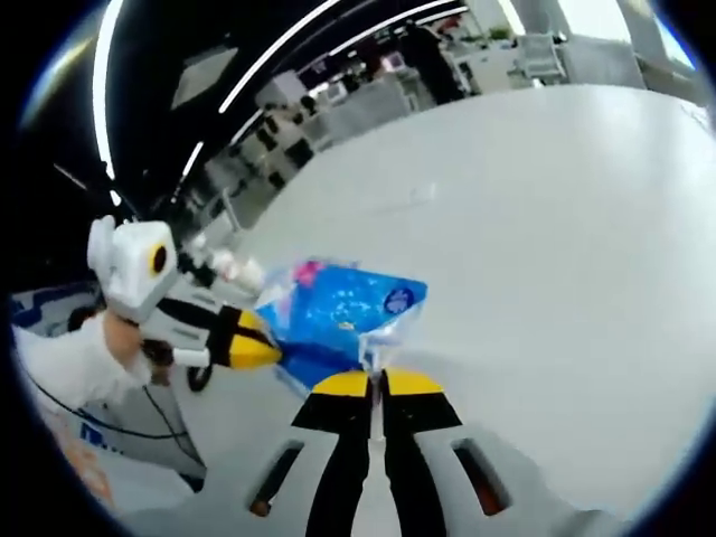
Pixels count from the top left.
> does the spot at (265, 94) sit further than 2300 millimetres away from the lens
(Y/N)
Y.
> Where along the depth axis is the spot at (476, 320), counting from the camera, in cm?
I'd estimate 20.6 centimetres.
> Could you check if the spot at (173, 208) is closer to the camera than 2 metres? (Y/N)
N.
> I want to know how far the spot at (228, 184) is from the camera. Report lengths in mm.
The depth is 3736 millimetres.
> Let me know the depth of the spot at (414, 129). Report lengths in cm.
I'd say 64.2 centimetres.
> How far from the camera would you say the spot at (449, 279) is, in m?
Roughly 0.253 metres.
